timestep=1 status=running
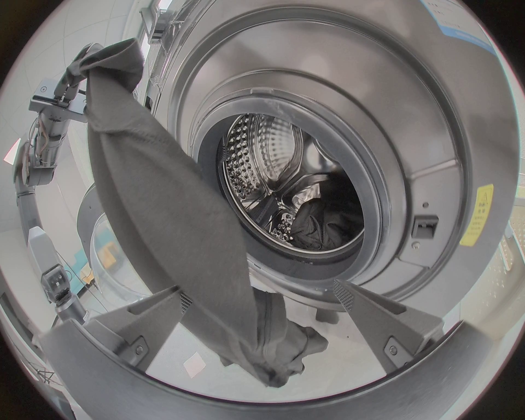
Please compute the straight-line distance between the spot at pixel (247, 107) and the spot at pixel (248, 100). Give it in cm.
0.7
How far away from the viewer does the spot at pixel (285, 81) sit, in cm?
8.5
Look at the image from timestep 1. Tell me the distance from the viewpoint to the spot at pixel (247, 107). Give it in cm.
11.4
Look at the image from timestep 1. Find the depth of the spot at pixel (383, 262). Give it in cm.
11.7
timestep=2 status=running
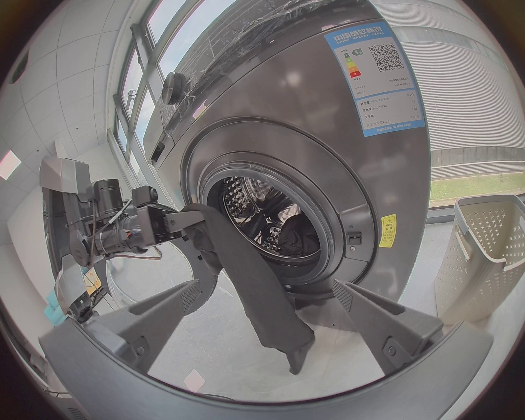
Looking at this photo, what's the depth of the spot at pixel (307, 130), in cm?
13.7
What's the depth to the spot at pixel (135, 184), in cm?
251.5
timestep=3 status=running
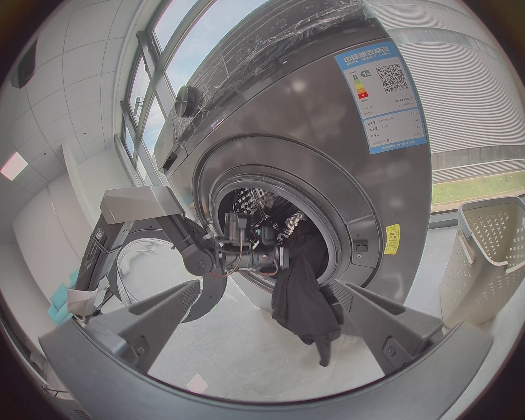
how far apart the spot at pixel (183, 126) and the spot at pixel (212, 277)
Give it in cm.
42.9
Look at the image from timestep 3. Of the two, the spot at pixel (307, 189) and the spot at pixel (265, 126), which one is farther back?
spot at pixel (307, 189)
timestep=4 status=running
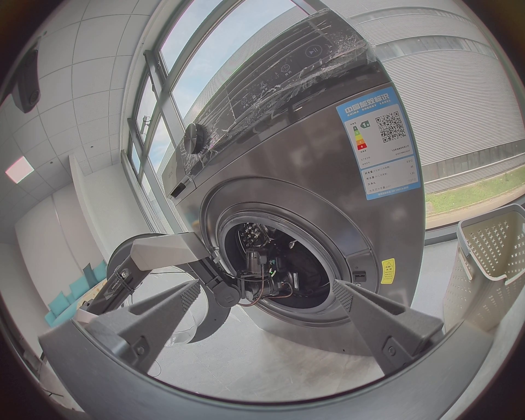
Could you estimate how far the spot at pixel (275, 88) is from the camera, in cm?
13.2
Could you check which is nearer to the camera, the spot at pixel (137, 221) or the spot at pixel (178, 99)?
spot at pixel (178, 99)
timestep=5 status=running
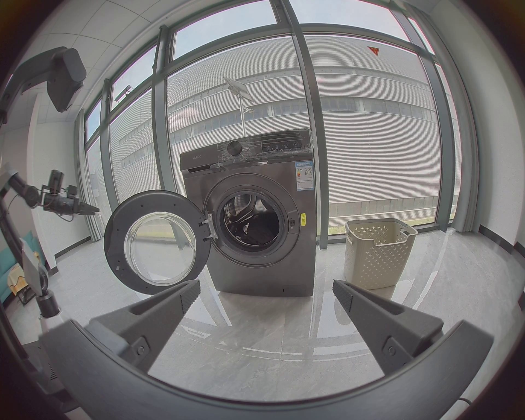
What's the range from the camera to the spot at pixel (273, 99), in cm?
100.8
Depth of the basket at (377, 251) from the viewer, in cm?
56.2
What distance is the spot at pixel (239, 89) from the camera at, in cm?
99.7
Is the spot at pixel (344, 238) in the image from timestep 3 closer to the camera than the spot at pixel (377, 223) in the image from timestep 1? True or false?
false
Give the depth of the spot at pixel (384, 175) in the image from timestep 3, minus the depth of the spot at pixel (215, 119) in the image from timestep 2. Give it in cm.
-5.5
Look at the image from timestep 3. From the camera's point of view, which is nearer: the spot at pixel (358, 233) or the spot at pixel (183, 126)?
spot at pixel (358, 233)
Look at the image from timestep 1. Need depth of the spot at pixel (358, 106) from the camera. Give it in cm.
7.1
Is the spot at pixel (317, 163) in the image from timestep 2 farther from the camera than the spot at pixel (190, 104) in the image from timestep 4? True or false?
false
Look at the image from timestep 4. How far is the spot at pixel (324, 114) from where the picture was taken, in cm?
12.7
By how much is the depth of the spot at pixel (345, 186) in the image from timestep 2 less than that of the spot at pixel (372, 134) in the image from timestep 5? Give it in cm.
73.3
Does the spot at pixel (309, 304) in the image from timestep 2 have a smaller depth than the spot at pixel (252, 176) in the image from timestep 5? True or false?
true
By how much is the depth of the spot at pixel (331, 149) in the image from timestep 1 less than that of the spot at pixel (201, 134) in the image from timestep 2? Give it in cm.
11.3
